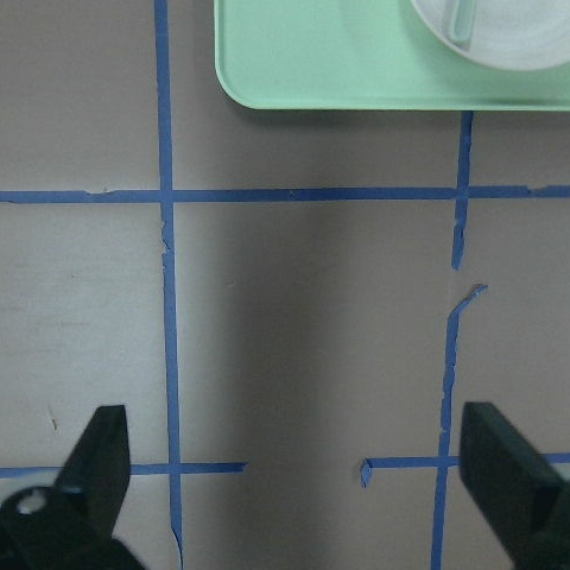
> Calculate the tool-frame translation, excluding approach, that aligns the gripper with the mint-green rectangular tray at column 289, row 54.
Go 0.009m to the right and 0.154m up.
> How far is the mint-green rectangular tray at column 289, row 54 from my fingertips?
About 0.338m from the mint-green rectangular tray at column 289, row 54.
